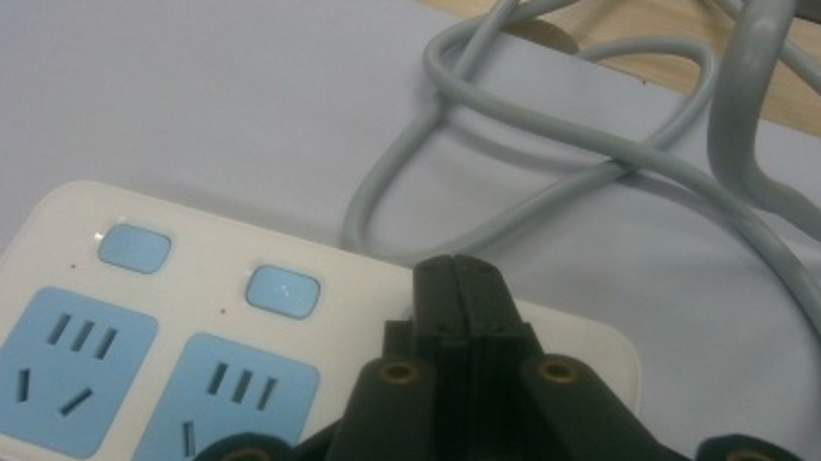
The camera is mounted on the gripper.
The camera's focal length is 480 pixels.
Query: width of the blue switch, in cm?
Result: 1.1 centimeters
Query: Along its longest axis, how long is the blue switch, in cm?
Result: 1.8 centimeters
